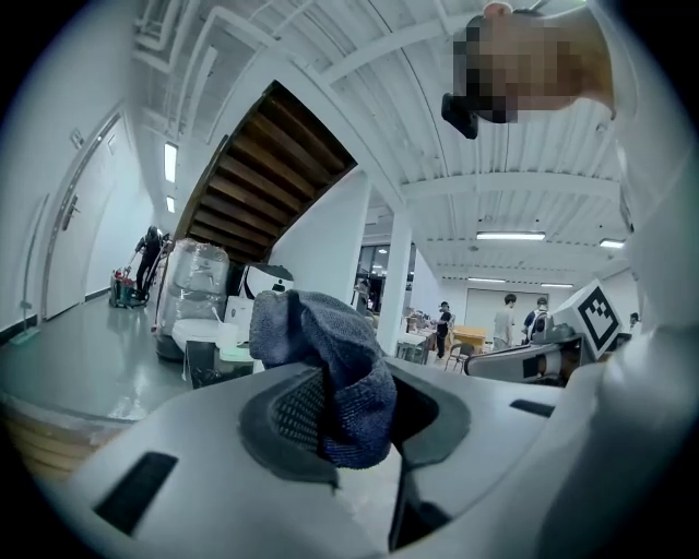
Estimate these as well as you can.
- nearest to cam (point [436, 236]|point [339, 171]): point [339, 171]
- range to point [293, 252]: 2.15 m
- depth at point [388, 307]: 2.12 m
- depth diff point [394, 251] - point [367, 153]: 0.83 m
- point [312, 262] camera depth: 1.89 m
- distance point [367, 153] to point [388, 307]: 1.82 m
